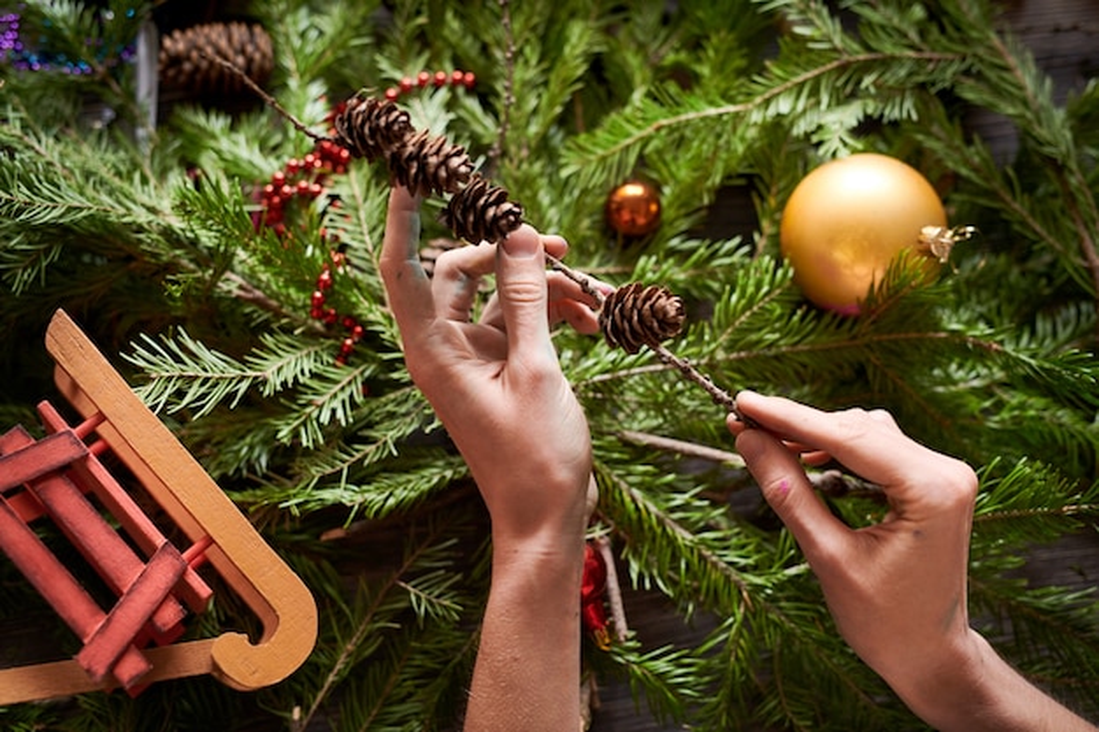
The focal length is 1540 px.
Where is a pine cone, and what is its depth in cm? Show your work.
Pixel: (209, 46)
Endpoints: (160, 64), (272, 51)
Span in pixels = √((272 − 160)² + (64 − 51)²) = 113 px
Physical span ≈ 6.3 cm
Depth = focal length × physical span ÷ span in pixels = 1540 × 6.3 ÷ 113 = 85.9 cm
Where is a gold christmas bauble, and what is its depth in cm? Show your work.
Pixel: (855, 225)
Endpoints: (794, 279), (917, 171)
Span in pixels = √((917 − 794)² + (279 − 171)²) = 164 px
Physical span ≈ 8.4 cm
Depth = focal length × physical span ÷ span in pixels = 1540 × 8.4 ÷ 164 = 78.9 cm
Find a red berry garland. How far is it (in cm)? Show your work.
Pixel: (315, 186)
Endpoints: (311, 316), (402, 78)
Span in pixels = √((402 − 311)² + (316 − 78)²) = 255 px
Physical span ≈ 13.2 cm
Depth = focal length × physical span ÷ span in pixels = 1540 × 13.2 ÷ 255 = 79.7 cm
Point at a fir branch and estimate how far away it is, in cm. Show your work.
Pixel: (754, 107)
Endpoints: (567, 157), (961, 55)
Span in pixels = √((961 − 567)² + (157 − 55)²) = 407 px
Physical span ≈ 21.2 cm
Depth = focal length × physical span ÷ span in pixels = 1540 × 21.2 ÷ 407 = 80.2 cm
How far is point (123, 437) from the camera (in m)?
0.67
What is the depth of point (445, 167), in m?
0.63
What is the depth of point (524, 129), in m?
0.81
